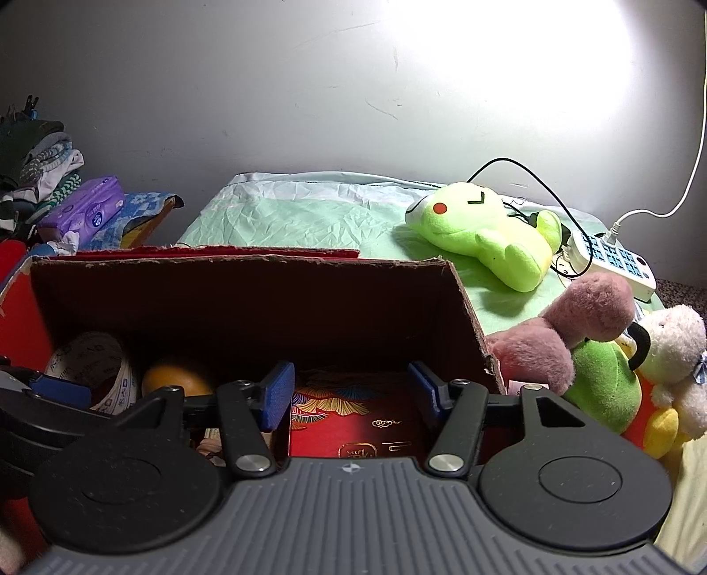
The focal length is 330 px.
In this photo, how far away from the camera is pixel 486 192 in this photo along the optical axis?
40.0 centimetres

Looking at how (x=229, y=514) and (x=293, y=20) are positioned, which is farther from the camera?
(x=293, y=20)

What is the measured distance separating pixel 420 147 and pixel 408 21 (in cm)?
24.1

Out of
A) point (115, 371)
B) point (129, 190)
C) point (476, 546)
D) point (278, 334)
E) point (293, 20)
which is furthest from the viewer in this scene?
point (129, 190)

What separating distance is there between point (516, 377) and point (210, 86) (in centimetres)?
64.2

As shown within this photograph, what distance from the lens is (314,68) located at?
47.3 cm

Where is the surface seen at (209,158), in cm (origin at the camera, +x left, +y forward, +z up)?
(28.7, 58.5, 25.9)

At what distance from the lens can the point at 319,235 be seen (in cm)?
43.8

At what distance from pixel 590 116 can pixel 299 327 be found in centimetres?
68.2

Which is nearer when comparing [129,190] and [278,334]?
[278,334]

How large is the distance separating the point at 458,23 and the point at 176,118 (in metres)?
0.55

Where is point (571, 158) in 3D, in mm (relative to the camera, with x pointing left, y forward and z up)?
(-453, 533, 265)

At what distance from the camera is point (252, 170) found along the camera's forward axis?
603 mm

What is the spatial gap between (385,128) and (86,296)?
1.728ft

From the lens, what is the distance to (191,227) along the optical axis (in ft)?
1.44

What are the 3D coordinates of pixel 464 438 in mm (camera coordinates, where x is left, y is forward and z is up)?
(-26, 68, -35)

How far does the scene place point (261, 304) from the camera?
0.641 ft

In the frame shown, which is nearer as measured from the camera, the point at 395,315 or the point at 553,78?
the point at 395,315

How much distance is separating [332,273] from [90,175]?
0.80 meters

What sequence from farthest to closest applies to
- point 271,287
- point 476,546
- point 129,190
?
point 129,190 > point 271,287 > point 476,546

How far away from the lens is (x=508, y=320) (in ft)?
1.11

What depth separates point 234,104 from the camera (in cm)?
51.6

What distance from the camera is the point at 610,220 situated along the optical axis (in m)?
0.61
